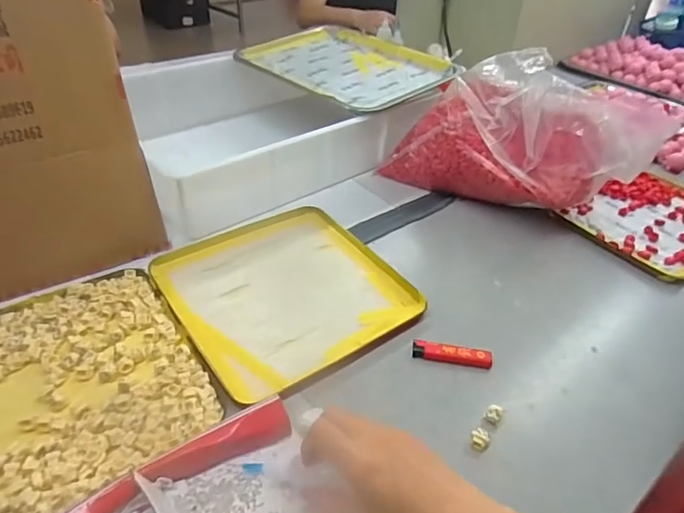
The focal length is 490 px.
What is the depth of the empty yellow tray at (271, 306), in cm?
56.5
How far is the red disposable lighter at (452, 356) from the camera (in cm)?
49.8
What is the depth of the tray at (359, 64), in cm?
87.8
